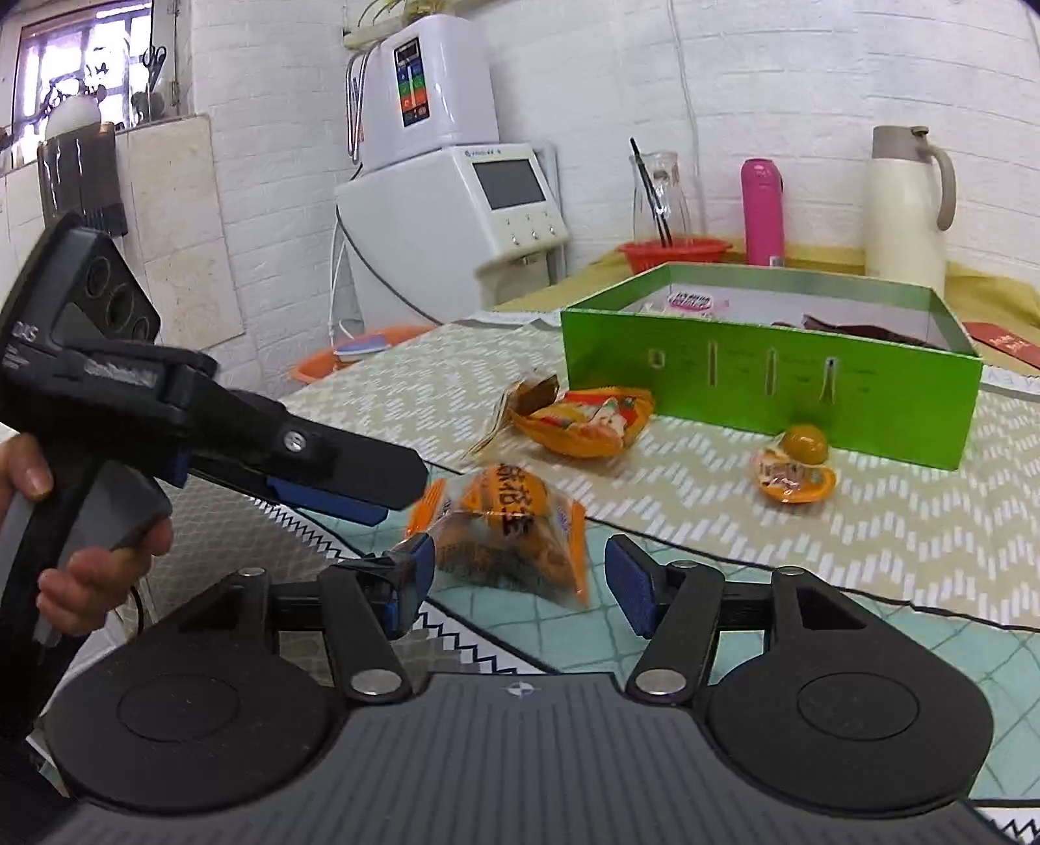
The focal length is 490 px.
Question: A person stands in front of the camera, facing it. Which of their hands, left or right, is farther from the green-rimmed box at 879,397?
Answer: right

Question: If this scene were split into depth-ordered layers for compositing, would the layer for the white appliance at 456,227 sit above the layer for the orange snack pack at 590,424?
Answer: no

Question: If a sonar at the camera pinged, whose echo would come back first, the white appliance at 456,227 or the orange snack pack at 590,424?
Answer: the orange snack pack

